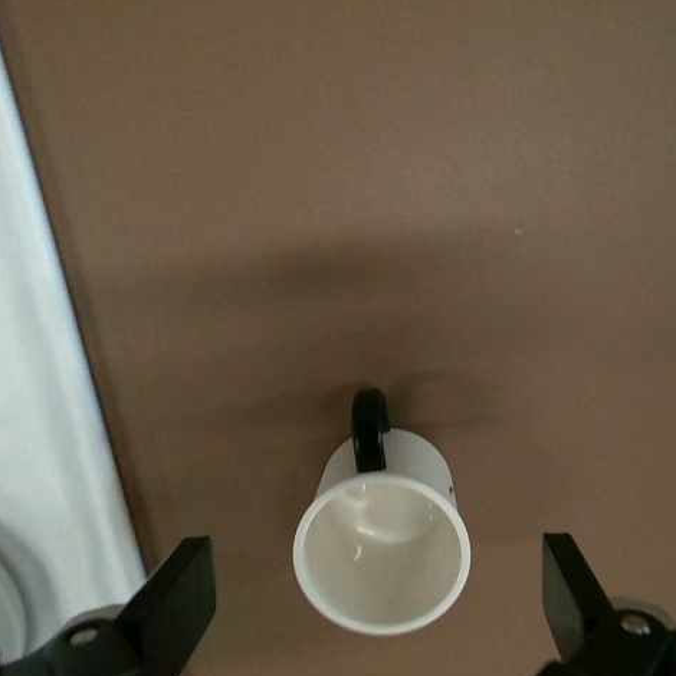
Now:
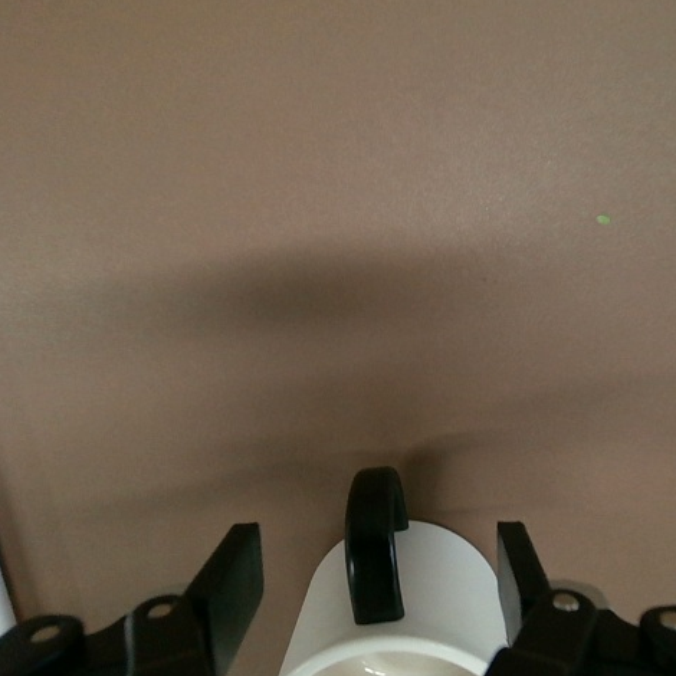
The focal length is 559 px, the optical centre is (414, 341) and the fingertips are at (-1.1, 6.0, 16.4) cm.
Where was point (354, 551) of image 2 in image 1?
[357, 433]
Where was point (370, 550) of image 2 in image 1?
[366, 433]
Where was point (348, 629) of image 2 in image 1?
[353, 474]
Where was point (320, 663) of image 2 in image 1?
[337, 489]
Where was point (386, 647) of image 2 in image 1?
[375, 481]
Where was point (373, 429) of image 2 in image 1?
[366, 367]
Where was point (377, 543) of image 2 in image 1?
[371, 428]
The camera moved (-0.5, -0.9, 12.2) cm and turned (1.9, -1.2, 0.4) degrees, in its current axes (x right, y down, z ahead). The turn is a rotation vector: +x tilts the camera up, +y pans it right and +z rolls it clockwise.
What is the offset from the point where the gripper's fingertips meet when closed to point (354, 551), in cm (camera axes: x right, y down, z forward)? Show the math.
Same point in image 1: (357, 433)
Lens distortion: small
Corrected for the turn = (357, 433) rotated by (-1.9, 1.2, -0.4) degrees = (369, 452)
Disparity in y = 452 − 551 = -99 px
Pixels from centre = 452 − 341 = 111 px
Depth = (focal length × move down − pixels from centre × move ahead) / disparity = (559 × (-0.9) − 111 × 12.2) / (-99) = (-503.1 − 1354.2) / (-99) = -1857.3 / (-99) = 18.8 cm
Right of the camera = (x − centre x) × depth / focal length = (354 − 414) × 18.8 / 559 = -2.0 cm
Down from the camera = (y − centre y) × depth / focal length = (551 − 341) × 18.8 / 559 = 7.1 cm
Offset = (right, down, depth) − fingertips = (-2.0, 7.1, 18.8) − (-1.1, 6.0, 16.4) = (-0.9, 1.1, 2.4) cm
Between the fingers? no
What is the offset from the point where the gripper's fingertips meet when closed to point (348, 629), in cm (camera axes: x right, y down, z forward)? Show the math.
Same point in image 1: (353, 474)
Lens distortion: small
Corrected for the turn = (353, 474) rotated by (-1.9, 1.2, -0.4) degrees = (365, 494)
Disparity in y = 494 − 629 = -135 px
Pixels from centre = 494 − 341 = 153 px
Depth = (focal length × move down − pixels from centre × move ahead) / disparity = (559 × (-0.9) − 153 × 12.2) / (-135) = (-503.1 − 1866.6) / (-135) = -2369.7 / (-135) = 17.6 cm
Right of the camera = (x − centre x) × depth / focal length = (348 − 414) × 17.6 / 559 = -2.1 cm
Down from the camera = (y − centre y) × depth / focal length = (629 − 341) × 17.6 / 559 = 9.1 cm
Offset = (right, down, depth) − fingertips = (-2.1, 9.1, 17.6) − (-1.1, 6.0, 16.4) = (-1.0, 3.1, 1.2) cm
Between the fingers? no
